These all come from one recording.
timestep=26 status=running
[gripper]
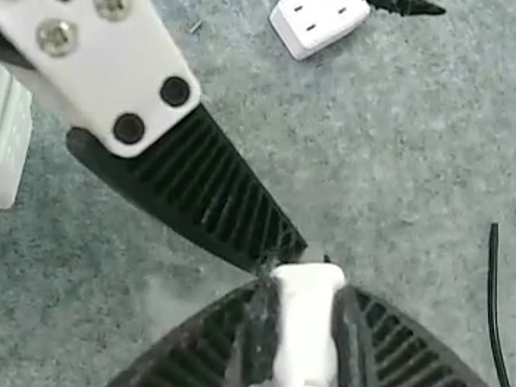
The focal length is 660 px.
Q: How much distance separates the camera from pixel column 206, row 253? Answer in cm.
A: approximately 32.9 cm
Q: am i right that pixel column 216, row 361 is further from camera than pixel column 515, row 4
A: no
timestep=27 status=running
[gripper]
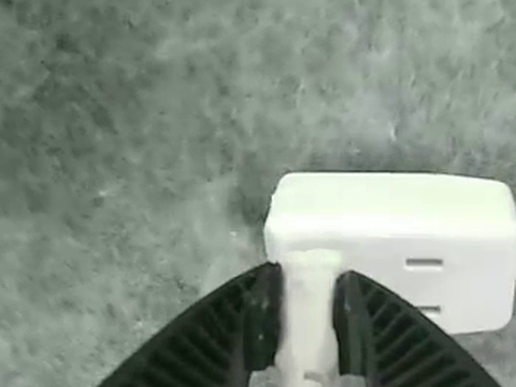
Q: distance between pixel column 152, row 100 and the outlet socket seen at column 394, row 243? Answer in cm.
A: approximately 6.1 cm
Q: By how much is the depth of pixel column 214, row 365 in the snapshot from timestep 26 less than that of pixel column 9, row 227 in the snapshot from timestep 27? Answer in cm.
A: 5.6 cm
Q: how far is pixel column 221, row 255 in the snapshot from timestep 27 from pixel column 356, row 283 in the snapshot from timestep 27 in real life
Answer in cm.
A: approximately 4.0 cm
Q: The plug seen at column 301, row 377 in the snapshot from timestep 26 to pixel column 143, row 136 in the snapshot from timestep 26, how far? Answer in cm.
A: approximately 5.1 cm
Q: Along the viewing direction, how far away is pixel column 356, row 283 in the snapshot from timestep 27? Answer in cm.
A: approximately 12.7 cm
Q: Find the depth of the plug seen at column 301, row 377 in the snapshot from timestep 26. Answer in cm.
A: approximately 12.0 cm
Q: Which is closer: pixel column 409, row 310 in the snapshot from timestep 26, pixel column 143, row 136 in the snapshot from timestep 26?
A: pixel column 143, row 136 in the snapshot from timestep 26
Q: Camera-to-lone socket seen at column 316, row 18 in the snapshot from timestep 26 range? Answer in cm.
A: approximately 35.1 cm
